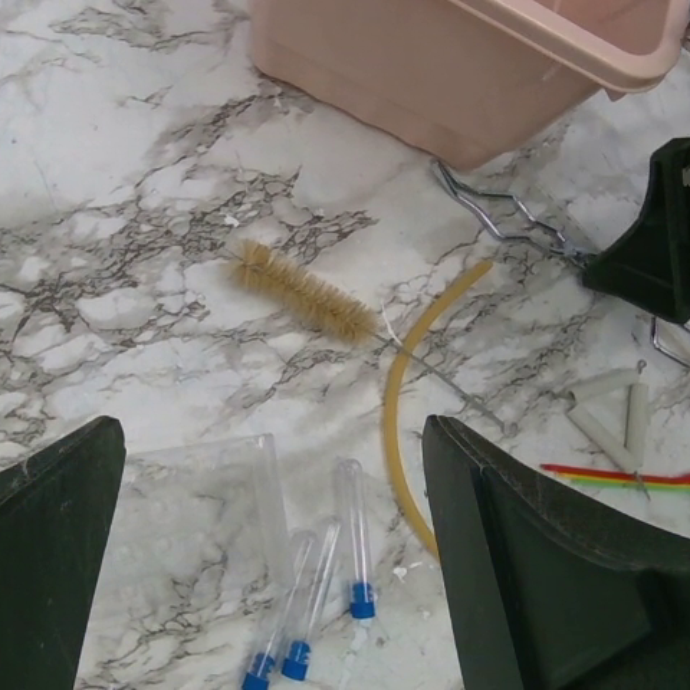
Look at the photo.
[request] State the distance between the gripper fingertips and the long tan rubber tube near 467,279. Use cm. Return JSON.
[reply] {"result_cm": 27.7}
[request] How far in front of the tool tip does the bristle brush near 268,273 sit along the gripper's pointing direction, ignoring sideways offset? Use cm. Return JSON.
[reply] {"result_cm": 17.7}
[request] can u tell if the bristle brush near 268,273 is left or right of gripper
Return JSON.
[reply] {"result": "left"}
